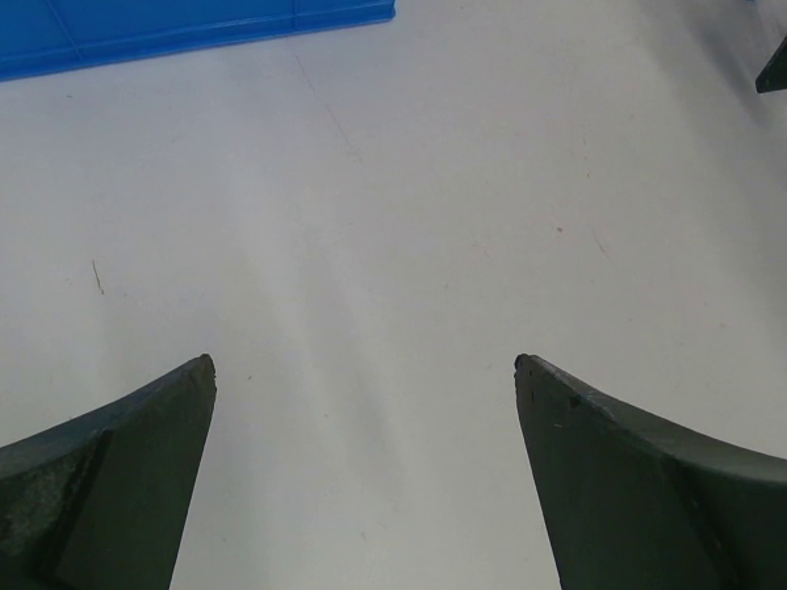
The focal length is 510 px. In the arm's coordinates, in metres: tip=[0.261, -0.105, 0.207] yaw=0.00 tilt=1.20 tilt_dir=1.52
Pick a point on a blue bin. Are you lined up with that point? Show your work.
Blue bin: pixel (3, 34)
Where the gripper would land if lowered vertically: (337, 431)
Gap right in the image ~ -0.229 m
Gap up in the image ~ 0.256 m
Image right, in the arm's axes = (cos(yaw), sin(yaw)) = (cos(0.00), sin(0.00)) = (1.000, 0.000)
Image up, in the arm's axes = (-sin(yaw), cos(yaw)) = (0.000, 1.000)
Move = gap right * image right + gap up * image up = -0.229 * (1.000, 0.000) + 0.256 * (0.000, 1.000) = (-0.229, 0.256) m
Goal = tip + move = (0.261, -0.105) + (-0.229, 0.256) = (0.032, 0.151) m
Length of the move = sqrt((-0.229)**2 + 0.256**2) = 0.343 m
Lined up (within 0.02 m)? 0.343 >= 0.02, so no
